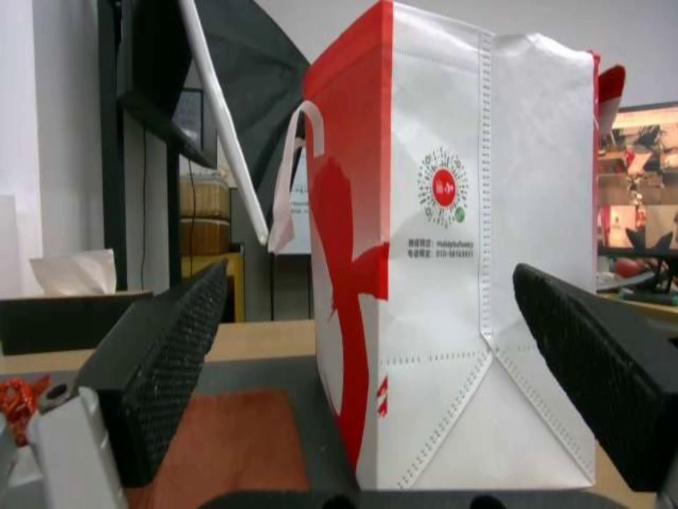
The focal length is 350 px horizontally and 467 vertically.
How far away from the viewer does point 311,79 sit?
33.9cm

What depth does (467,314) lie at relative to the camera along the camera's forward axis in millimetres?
277

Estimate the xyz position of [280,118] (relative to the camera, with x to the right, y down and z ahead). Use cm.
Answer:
(-20.1, -34.6, 117.3)

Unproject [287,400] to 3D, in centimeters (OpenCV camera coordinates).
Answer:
(-6.7, 14.1, 44.0)

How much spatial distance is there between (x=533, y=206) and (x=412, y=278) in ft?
0.389

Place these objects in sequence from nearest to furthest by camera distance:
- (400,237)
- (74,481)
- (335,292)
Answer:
(74,481), (400,237), (335,292)

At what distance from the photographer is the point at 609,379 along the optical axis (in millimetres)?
81

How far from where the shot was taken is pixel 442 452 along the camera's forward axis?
27.4 centimetres

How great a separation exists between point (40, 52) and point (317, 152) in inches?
35.09

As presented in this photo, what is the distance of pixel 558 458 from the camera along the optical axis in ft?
1.017

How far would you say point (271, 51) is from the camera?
114.9 cm

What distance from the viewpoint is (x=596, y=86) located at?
11.54 inches

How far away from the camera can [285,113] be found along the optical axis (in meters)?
1.193

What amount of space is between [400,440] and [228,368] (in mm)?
420

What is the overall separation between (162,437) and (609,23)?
130.72 inches

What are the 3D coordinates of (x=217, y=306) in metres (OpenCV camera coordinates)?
(-0.039, 0.013, 0.111)

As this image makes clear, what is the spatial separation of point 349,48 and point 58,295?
29.63 inches

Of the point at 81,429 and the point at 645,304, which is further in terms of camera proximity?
the point at 645,304

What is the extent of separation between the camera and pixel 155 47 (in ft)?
3.183

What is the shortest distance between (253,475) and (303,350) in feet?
1.214

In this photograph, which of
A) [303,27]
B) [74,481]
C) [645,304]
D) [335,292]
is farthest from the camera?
[303,27]

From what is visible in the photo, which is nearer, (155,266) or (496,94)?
(496,94)

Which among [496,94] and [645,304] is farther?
[645,304]
